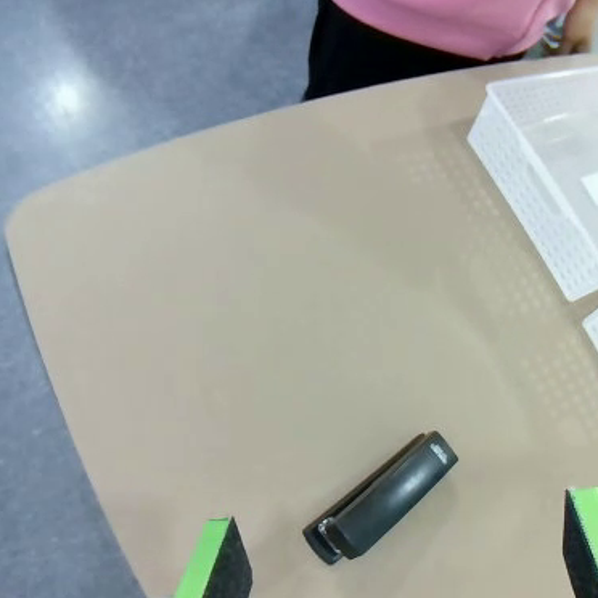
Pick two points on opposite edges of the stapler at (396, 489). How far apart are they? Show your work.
True span ≈ 12.1 cm
Opposite edges: (316, 555), (448, 447)
Span in the image = √((448 - 316)² + (555 - 447)²) = 171 px
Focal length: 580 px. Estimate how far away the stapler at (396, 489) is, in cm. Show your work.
Depth = focal length · true span / span in the image = 580 · 12.1 / 171 = 41.0 cm
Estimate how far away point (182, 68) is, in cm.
157.9
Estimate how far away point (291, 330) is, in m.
0.448
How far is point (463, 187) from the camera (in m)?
0.535
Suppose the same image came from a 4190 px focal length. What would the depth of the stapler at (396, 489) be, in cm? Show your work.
Depth = focal length · true span / span in the image = 4190 · 12.1 / 171 = 296.5 cm
